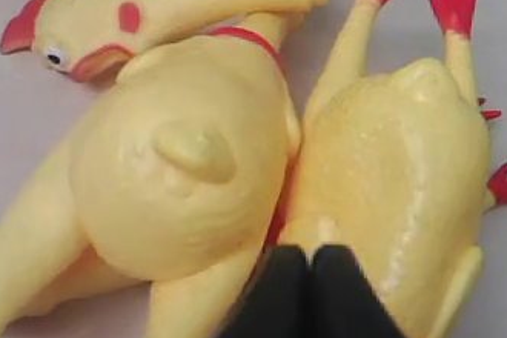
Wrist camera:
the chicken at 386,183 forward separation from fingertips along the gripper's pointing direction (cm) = 15.7
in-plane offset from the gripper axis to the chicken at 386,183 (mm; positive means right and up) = +30, -61
